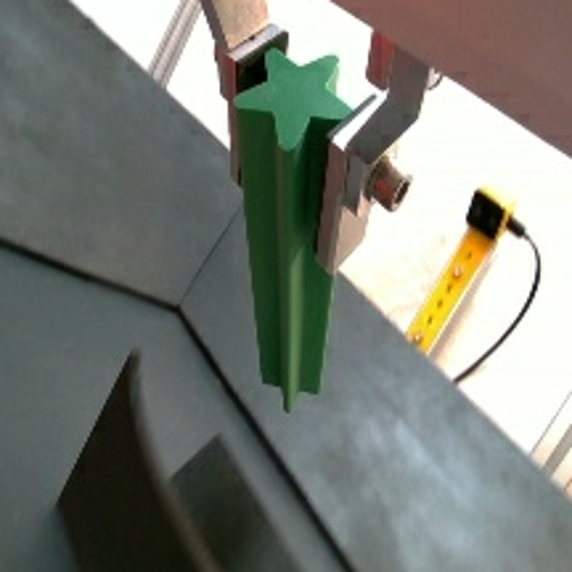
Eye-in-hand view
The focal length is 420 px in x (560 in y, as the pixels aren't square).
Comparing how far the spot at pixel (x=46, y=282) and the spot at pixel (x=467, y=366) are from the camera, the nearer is the spot at pixel (x=46, y=282).
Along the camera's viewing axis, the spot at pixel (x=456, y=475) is 40.1 centimeters out.
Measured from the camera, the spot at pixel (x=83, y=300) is 37.3 centimeters away.
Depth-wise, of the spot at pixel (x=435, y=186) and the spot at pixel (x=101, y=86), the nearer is the spot at pixel (x=101, y=86).
